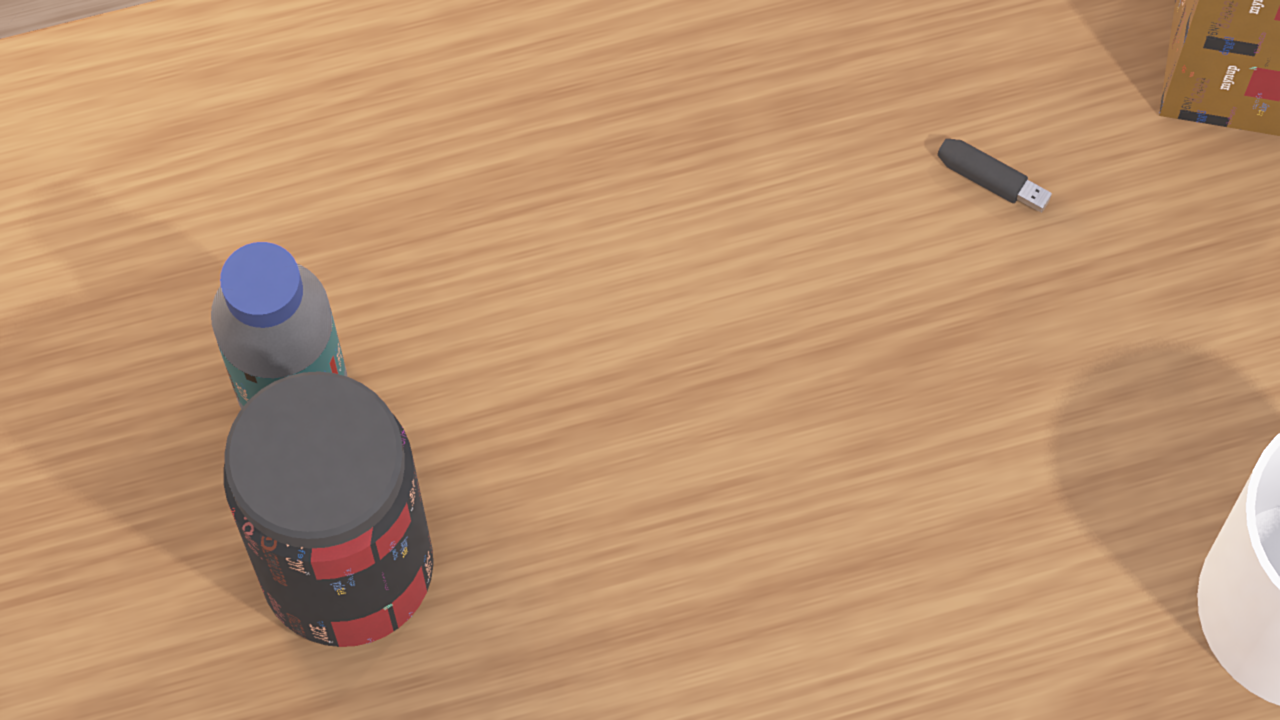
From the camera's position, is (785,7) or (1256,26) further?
(785,7)

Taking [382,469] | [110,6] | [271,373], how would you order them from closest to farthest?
[382,469] < [271,373] < [110,6]

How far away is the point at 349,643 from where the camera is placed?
1.204 metres

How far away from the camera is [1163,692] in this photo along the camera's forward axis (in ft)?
3.957

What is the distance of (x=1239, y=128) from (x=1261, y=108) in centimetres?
2.2

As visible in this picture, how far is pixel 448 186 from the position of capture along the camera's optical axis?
128.9 centimetres

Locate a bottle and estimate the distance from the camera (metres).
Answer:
[272, 320], 1.155 metres

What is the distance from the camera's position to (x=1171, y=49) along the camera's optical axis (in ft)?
4.249

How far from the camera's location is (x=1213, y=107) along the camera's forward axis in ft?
4.211

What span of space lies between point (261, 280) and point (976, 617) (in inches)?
12.37

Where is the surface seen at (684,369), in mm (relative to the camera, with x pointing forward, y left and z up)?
(1258, -18, -4)

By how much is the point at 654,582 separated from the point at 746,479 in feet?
0.189

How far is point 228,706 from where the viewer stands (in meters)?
1.206

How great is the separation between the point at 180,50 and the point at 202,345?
138 millimetres

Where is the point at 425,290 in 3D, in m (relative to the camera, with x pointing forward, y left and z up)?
(1.272, 0.089, 0.029)

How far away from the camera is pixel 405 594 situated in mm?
1185

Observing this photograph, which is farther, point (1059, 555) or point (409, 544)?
point (1059, 555)

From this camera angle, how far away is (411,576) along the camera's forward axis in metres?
1.177

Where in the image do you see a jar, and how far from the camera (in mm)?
[329,508], 1094 mm
